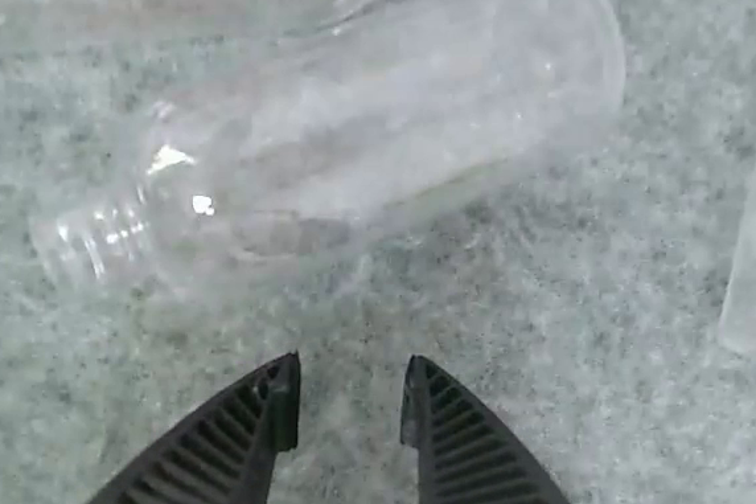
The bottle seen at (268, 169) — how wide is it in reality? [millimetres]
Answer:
around 47 mm
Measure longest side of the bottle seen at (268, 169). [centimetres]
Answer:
around 14.9 cm
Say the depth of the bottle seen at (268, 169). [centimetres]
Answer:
around 13.6 cm
